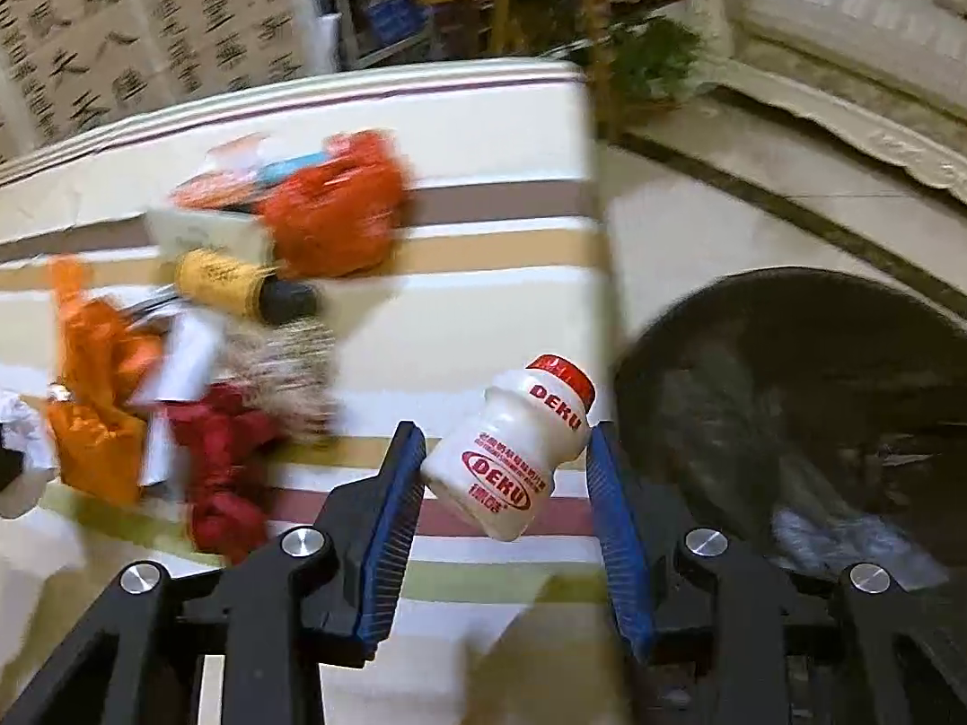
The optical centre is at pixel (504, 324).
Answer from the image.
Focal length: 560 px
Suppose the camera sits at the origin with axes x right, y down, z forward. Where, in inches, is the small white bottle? 0.0, 1.1, 4.1
